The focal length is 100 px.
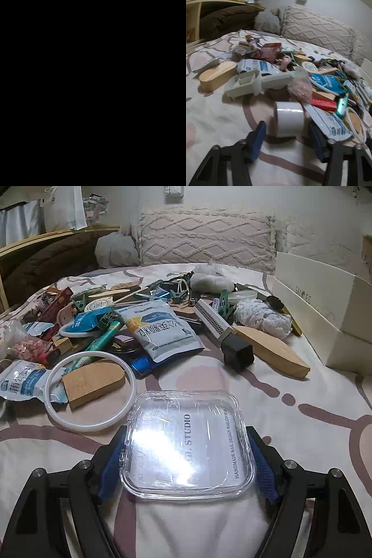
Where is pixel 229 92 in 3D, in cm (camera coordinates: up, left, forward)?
(0.2, 7.3, 12.9)

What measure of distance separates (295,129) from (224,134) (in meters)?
0.085

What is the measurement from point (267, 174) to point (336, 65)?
405 millimetres

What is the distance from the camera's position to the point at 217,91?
145 mm

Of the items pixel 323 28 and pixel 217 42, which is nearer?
pixel 217 42

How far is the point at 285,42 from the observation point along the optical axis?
0.476 m

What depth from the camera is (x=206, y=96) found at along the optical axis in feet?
0.418

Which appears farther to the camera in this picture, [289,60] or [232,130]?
[289,60]

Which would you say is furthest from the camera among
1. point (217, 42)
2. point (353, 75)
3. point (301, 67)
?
point (217, 42)

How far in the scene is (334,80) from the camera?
0.628 ft

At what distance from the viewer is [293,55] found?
281 millimetres

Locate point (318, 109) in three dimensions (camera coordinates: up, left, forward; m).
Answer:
(-0.022, -0.055, 0.126)

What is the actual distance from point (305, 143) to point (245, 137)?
0.075 metres

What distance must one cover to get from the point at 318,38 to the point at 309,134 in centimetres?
83.2

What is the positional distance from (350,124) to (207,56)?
38.9cm

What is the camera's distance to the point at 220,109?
0.391 feet

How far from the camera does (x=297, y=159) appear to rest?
9.0 centimetres

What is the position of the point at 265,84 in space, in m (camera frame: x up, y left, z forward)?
(0.012, 0.019, 0.139)

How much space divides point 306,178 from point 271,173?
1.52 inches

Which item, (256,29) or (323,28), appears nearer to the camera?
(323,28)

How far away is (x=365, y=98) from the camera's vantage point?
20.5 centimetres

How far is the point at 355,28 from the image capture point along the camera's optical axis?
0.604m

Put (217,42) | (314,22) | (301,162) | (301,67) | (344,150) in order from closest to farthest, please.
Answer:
1. (344,150)
2. (301,162)
3. (301,67)
4. (217,42)
5. (314,22)
